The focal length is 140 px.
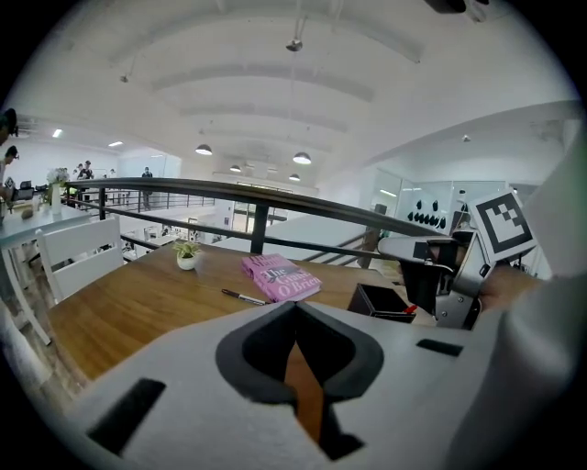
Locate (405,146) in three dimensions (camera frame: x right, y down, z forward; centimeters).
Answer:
(170.5, -131.5, 152.5)

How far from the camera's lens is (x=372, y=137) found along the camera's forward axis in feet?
7.396

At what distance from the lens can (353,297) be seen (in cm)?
24.9

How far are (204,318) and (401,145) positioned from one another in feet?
8.888

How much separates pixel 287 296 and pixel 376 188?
374.5 cm

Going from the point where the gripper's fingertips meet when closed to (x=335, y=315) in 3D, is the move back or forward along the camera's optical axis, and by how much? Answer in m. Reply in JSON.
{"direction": "back", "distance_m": 0.028}

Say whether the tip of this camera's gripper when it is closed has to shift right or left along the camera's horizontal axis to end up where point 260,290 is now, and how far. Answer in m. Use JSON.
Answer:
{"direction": "left", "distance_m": 0.095}

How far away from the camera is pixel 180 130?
9.947 ft

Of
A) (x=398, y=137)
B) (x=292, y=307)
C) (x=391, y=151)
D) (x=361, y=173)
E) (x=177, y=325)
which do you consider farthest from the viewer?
(x=361, y=173)

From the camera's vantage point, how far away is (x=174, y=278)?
0.303 meters

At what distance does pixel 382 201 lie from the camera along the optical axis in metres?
3.195

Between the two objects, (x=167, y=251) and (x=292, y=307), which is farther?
(x=167, y=251)

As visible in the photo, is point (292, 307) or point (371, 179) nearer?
point (292, 307)

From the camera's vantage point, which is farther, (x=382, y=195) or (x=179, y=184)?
(x=382, y=195)

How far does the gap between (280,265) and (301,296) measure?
14.5 centimetres

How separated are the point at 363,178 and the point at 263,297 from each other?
11.621 ft

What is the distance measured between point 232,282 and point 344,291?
35.2 cm

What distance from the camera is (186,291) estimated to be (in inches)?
10.87

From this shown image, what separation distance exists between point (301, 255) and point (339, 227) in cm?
76.6

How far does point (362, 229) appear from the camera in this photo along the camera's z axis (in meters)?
2.199

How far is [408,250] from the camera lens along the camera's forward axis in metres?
0.140

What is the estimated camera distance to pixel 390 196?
3.180m

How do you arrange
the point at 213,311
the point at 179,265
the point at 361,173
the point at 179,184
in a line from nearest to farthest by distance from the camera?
the point at 213,311
the point at 179,265
the point at 179,184
the point at 361,173

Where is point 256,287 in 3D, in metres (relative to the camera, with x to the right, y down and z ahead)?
(-0.102, 0.152, 0.365)

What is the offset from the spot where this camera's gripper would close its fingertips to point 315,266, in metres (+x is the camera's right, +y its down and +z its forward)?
(0.092, 0.090, 0.469)

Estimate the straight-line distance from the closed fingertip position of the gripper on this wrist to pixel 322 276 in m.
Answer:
0.421

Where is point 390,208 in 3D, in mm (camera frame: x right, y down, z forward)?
(2626, -665, 3241)
